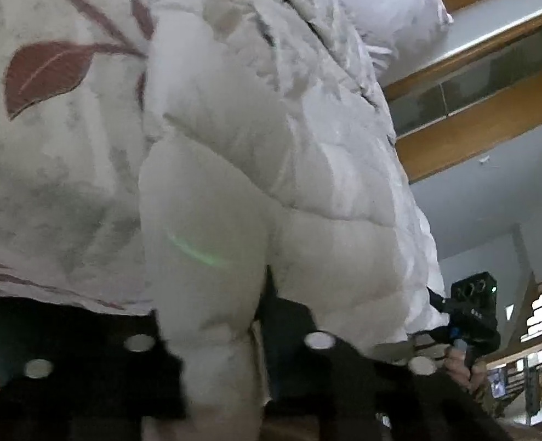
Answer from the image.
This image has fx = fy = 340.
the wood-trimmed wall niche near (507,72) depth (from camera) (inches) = 59.9
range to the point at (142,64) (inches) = 4.0
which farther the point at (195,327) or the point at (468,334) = point at (468,334)
